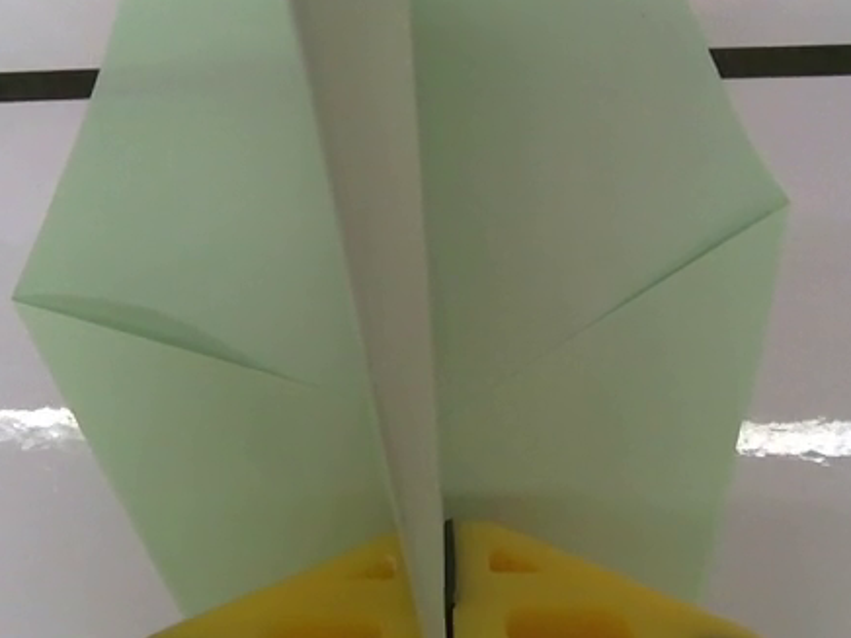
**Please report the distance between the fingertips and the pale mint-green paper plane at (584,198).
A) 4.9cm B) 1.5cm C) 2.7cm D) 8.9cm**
A) 4.9cm

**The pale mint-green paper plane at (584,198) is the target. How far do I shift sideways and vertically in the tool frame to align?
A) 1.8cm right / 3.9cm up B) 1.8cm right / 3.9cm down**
A) 1.8cm right / 3.9cm up

